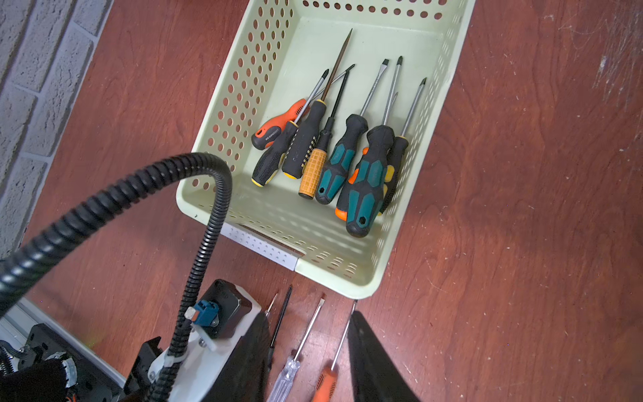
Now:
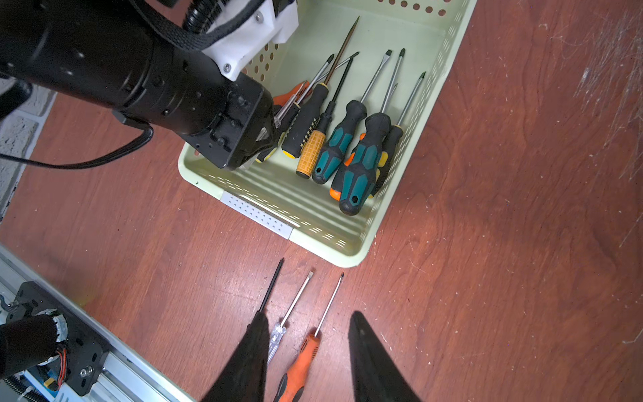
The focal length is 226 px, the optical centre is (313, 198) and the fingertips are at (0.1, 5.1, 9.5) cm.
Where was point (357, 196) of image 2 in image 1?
[364, 216]
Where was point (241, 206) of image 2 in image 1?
[242, 237]
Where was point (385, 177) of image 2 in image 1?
[393, 191]
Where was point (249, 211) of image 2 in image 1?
[250, 242]
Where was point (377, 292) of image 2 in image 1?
[396, 318]
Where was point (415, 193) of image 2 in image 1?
[428, 206]
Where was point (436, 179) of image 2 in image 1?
[448, 189]
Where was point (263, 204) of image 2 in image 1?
[266, 231]
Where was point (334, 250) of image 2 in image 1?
[345, 280]
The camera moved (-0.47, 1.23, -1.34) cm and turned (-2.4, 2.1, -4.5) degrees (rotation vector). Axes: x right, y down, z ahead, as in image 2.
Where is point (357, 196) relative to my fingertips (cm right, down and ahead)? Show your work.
Match in image 1: (364, 216)
Lens distortion: small
With the camera's turn undone = (364, 216) rotated by (2.4, -2.1, 4.5) degrees = (354, 210)
Parallax in y = 210 - 196 = 14 px
Pixels from centre = 210 - 198 = 12 px
Depth = (focal length · move down - pixels from centre · move ahead) / parallax = (226 · 1.23 - 12 · (-1.34)) / 14 = (277.98 - (-16.08)) / 14 = 294.06 / 14 = 21.0 cm
Right of the camera = (x - centre x) · depth / focal length = (357 - 313) · 21.0 / 226 = 4.1 cm
Down from the camera = (y - centre y) · depth / focal length = (196 - 198) · 21.0 / 226 = -0.2 cm
From the fingertips = (right, down, depth) - fingertips = (4.1, -0.2, 21.0) - (0.1, 5.1, 9.5) = (4.0, -5.3, 11.5) cm
Would closing now pinch that exact spot? no
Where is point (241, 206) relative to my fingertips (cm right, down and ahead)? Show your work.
Match in image 1: (242, 237)
Lens distortion: small, but non-square pixels can throw off triangulation
Depth by eye ≈ 21.5 cm
Right of the camera = (x - centre x) · depth / focal length = (241 - 313) · 21.5 / 226 = -6.8 cm
Down from the camera = (y - centre y) · depth / focal length = (206 - 198) · 21.5 / 226 = 0.8 cm
From the fingertips = (right, down, depth) - fingertips = (-6.8, 0.8, 21.5) - (0.1, 5.1, 9.5) = (-6.9, -4.3, 12.0) cm
Would closing now pinch that exact spot? no
